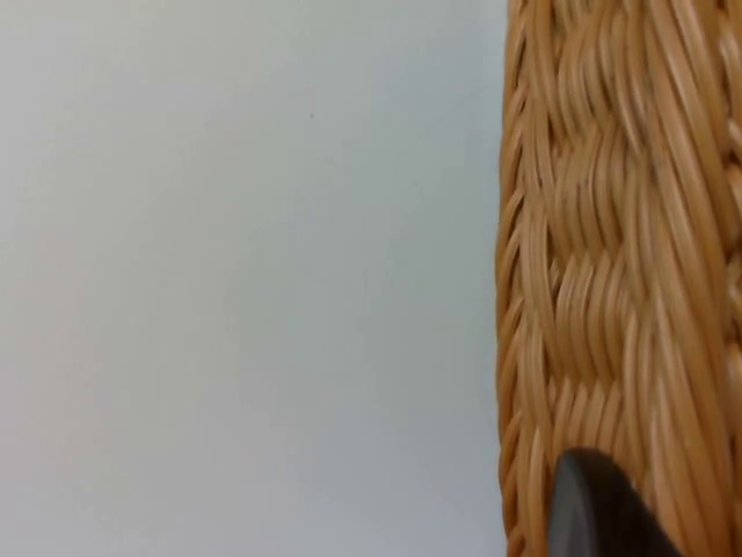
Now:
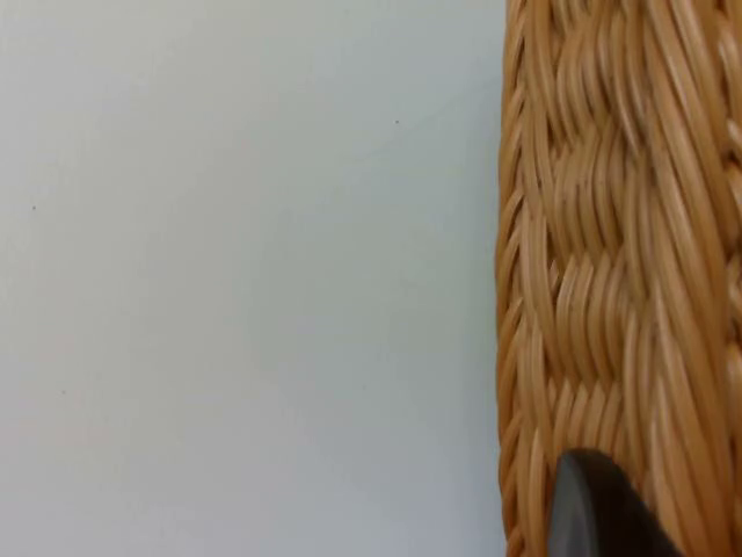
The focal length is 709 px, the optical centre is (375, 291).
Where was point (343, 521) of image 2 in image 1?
[268, 530]
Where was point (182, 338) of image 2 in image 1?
[87, 352]
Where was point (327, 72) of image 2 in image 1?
[234, 77]
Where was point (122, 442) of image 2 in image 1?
[26, 461]
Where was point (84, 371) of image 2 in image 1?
out of view
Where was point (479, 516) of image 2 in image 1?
[415, 518]
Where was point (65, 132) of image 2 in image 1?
out of view
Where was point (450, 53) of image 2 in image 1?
[364, 53]
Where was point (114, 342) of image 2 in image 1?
[14, 360]
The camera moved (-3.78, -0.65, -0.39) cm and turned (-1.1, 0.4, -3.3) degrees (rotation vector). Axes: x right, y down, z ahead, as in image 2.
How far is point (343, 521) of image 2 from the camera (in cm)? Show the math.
Same point in image 1: (268, 530)
Lens distortion: small
With the camera's turn undone = (268, 530) rotated by (1.1, -0.4, 3.3) degrees = (250, 509)
Shift in x = 250 − 343 = -93 px
Pixels from centre = 250 − 375 = -125 px
Depth = (focal length × move right − pixels from centre × move ahead) ÷ shift = (709 × (-3.78) − (-125) × (-0.39)) ÷ (-93) = (-2680.02 − 48.75) ÷ (-93) = -2728.77 ÷ (-93) = 29.3 cm
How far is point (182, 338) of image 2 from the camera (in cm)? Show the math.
Same point in image 1: (87, 352)
Lens distortion: small
With the camera's turn undone = (87, 352) rotated by (1.1, -0.4, 3.3) degrees = (79, 322)
Shift in x = 79 − 182 = -103 px
Pixels from centre = 79 − 375 = -296 px
Depth = (focal length × move right − pixels from centre × move ahead) ÷ shift = (709 × (-3.78) − (-296) × (-0.39)) ÷ (-103) = (-2680.02 − 115.44) ÷ (-103) = -2795.46 ÷ (-103) = 27.1 cm
